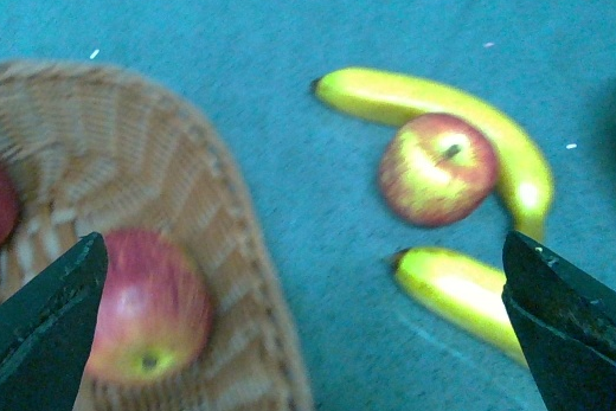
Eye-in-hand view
The side of the image the curved banana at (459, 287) must move toward to reach the apple basket at (103, 151) is the left.
Toward the apple basket at (103, 151), the streaked apple at (440, 166) needs a camera-frame move of 212mm to the left, 8mm up and 40mm forward.
The answer for where the curved banana is vertically in the image relative to the streaked apple is down.
